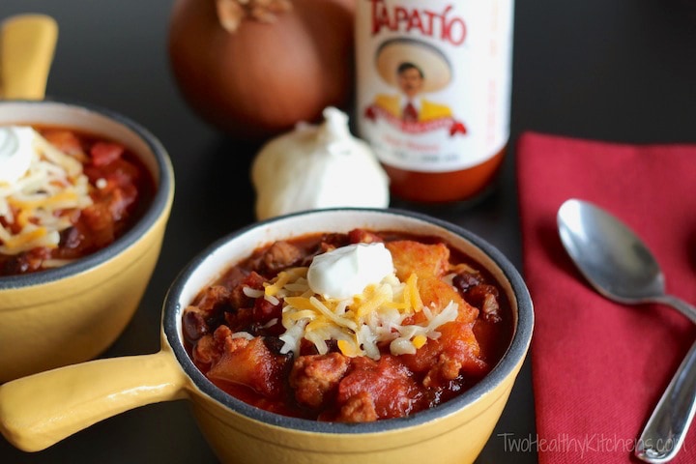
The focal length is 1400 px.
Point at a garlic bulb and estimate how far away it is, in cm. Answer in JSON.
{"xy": [317, 170], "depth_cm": 58.1}
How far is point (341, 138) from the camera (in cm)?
58.1
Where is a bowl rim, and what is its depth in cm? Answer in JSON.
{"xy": [379, 425], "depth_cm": 41.8}
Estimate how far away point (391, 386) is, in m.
0.44
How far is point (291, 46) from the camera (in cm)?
60.7
